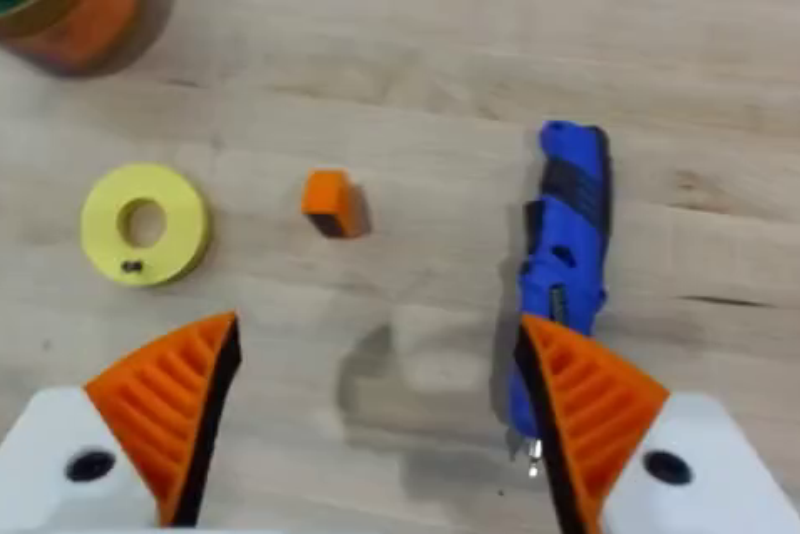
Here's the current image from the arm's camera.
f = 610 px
Operator: I'm about to grab the yellow disc. How wide is it? (Unit: inches) Roughly is fine. Write numbers in words.
Robot: Four inches
